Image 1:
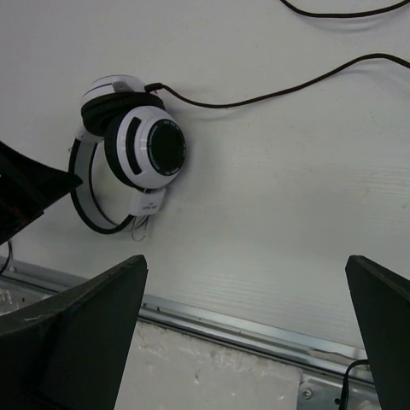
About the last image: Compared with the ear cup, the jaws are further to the right in the image.
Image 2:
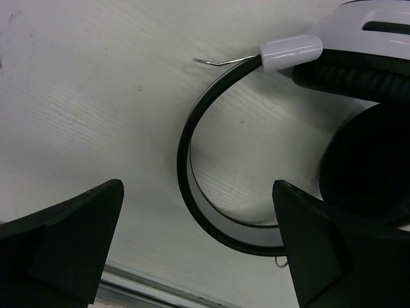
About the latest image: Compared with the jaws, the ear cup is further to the right in the image.
